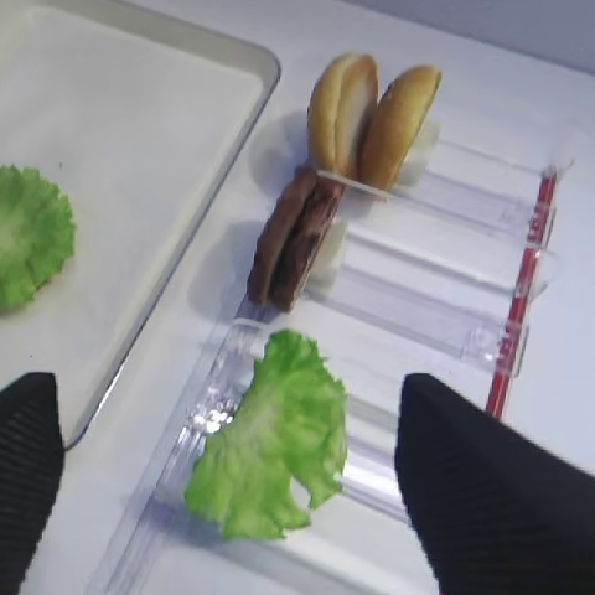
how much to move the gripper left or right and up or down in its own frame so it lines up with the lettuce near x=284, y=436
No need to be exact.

Right by 0.03 metres, then down by 0.12 metres.

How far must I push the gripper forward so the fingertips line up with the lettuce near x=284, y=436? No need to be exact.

About 0.15 metres.

